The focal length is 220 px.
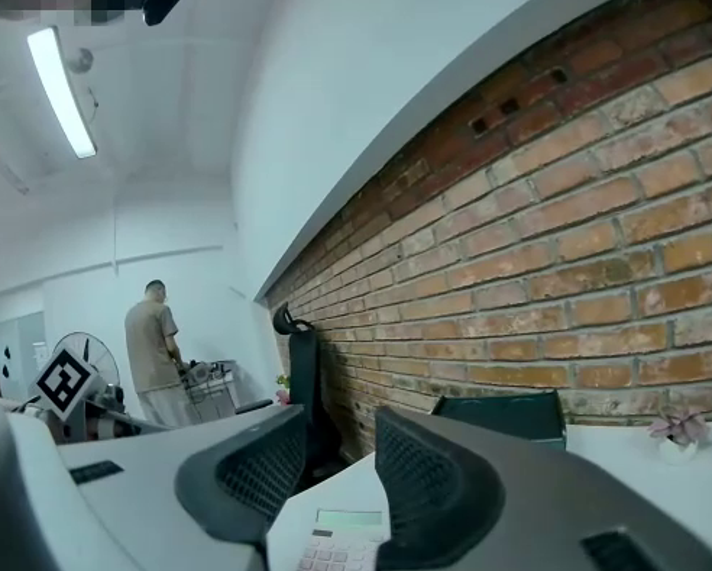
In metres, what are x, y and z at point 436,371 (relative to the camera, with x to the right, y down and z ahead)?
(0.237, 0.248, 0.591)

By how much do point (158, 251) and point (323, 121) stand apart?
2532 mm

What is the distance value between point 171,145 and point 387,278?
9.621 ft

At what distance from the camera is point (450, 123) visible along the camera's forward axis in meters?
0.441

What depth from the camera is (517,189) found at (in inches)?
14.30

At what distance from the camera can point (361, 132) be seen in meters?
0.485

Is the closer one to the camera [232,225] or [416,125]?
[416,125]

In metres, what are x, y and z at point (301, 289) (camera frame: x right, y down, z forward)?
(-0.353, 0.022, 1.391)

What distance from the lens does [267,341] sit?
7.744ft

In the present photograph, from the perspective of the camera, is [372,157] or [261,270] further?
[261,270]

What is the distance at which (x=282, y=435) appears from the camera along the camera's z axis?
7.5 centimetres

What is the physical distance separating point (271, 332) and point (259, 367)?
1.397 feet

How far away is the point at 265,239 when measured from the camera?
4.466 feet

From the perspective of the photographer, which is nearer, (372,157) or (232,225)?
(372,157)

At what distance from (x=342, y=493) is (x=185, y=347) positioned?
95.11 inches

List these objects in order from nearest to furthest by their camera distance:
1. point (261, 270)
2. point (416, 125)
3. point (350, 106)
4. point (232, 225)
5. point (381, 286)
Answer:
point (416, 125) < point (350, 106) < point (381, 286) < point (261, 270) < point (232, 225)

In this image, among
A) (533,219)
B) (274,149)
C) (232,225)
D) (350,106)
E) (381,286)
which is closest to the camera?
(533,219)

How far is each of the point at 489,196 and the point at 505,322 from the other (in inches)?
10.61

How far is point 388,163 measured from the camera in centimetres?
62.5

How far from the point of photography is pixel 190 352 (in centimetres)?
191.9

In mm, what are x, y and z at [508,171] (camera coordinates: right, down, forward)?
(307, -231, 369)

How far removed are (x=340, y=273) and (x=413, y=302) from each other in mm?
413

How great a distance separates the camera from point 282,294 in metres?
1.789
